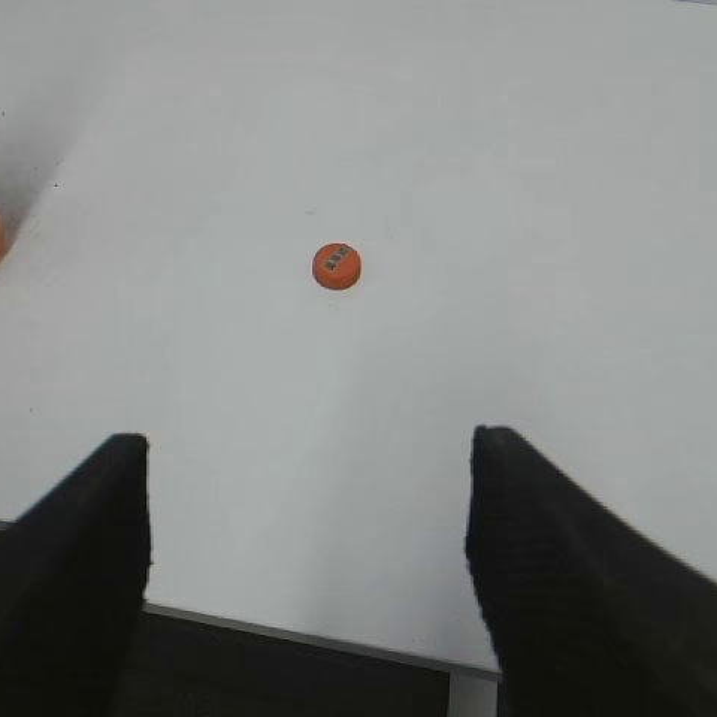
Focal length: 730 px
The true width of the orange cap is 2.8 cm.
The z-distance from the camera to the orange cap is 42.1 cm.
